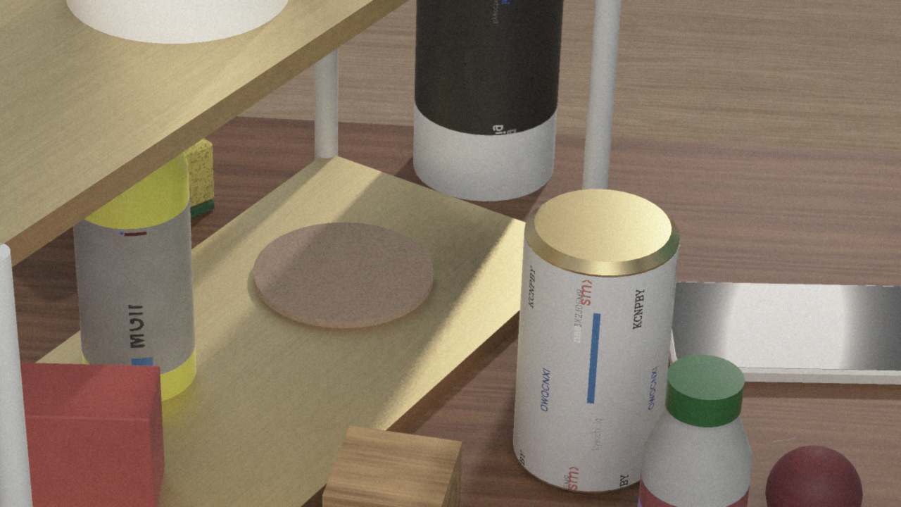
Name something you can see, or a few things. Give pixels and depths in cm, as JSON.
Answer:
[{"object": "coaster", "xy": [343, 274], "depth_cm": 115.6}, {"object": "bottle", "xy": [698, 439], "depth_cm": 91.0}]

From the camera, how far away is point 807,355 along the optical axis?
1.12 metres

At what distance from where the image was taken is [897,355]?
112.3 centimetres

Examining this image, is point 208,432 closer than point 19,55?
No

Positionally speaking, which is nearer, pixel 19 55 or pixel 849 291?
pixel 19 55

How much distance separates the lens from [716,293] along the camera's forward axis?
3.815 ft

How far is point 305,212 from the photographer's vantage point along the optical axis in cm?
121.2

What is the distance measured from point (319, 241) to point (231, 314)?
0.235ft

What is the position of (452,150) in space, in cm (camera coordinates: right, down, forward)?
(0.1, -5.4, 123.4)

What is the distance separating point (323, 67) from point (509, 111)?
0.10m

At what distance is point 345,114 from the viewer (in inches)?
110.88

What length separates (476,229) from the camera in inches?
47.34

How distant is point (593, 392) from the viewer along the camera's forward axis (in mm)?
1006

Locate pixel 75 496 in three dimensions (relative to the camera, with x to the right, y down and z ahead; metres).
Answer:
(-0.157, 0.102, 0.991)

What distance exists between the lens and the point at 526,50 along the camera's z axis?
3.946 ft

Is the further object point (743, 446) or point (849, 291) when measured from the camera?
point (849, 291)

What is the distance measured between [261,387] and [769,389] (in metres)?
0.24

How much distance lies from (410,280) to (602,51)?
14.6 centimetres
